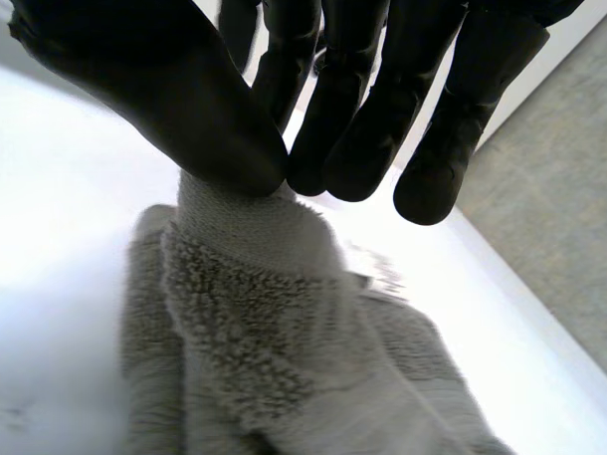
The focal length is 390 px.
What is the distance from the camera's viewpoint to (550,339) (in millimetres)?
510

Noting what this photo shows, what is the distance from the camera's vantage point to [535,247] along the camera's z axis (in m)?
0.670

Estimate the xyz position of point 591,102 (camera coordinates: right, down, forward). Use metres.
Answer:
(0.492, -0.214, 0.666)

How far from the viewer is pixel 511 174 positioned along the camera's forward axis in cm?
74.6

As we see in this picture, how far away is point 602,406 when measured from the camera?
43.4 cm

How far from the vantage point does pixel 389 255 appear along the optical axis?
38.9 centimetres

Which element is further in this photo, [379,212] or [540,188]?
[540,188]

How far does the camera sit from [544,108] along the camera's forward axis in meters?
0.731

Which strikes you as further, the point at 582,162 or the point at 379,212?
the point at 582,162

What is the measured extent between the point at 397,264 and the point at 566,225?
1.397ft

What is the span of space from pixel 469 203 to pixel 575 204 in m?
0.195

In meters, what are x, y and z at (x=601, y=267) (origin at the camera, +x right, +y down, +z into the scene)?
(0.445, 0.060, 0.584)

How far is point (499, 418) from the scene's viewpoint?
0.948 feet

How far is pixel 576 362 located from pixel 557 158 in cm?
35.9

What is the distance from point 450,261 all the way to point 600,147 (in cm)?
37.2

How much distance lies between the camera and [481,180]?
79.6 centimetres

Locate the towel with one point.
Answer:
(264, 358)
